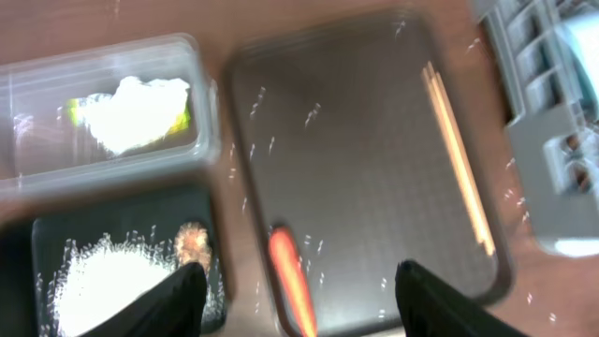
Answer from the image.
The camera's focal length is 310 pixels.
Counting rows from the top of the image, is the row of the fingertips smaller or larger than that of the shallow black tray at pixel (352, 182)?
larger
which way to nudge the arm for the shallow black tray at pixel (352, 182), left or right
right
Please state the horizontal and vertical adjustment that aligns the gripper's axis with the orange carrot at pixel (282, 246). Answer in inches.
left: 0.9, then down: 6.8
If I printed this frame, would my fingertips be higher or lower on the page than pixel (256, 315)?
higher
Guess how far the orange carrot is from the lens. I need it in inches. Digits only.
14.4
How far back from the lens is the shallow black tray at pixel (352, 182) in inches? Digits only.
15.6
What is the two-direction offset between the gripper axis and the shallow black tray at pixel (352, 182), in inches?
right: 2.6, then down: 4.6
